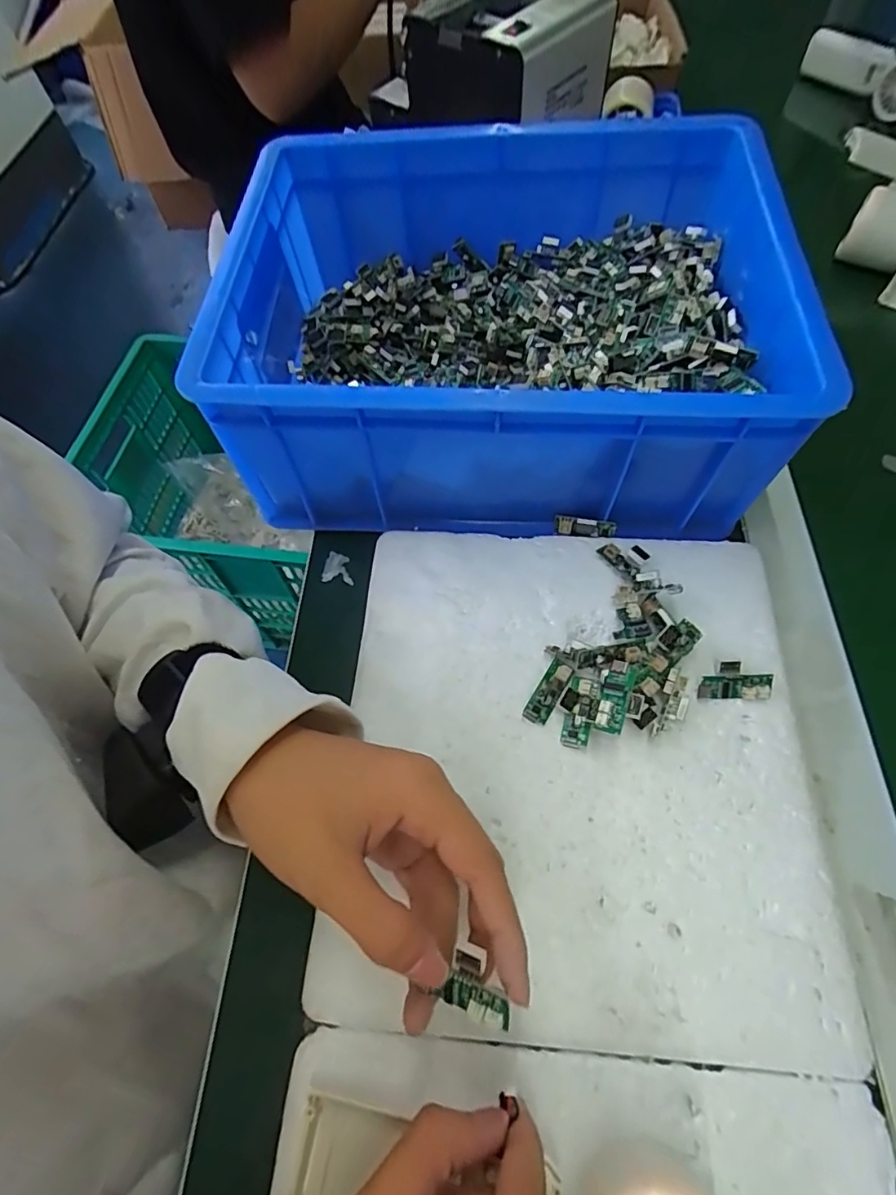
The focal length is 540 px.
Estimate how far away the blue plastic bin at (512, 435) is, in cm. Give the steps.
Edge pixels: (175, 375), (849, 375)
Actual size ≈ 46.6 cm
Apparent size = 849 - 175 = 674 px
Depth = focal length · actual size / apparent size = 540 · 46.6 / 674 = 37.3 cm
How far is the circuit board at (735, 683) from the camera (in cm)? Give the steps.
Edge pixels: (699, 683), (772, 685)
Actual size ≈ 4.1 cm
Apparent size = √((772 - 699)² + (685 - 683)²) = 73 px
Depth = focal length · actual size / apparent size = 540 · 4.1 / 73 = 30.3 cm
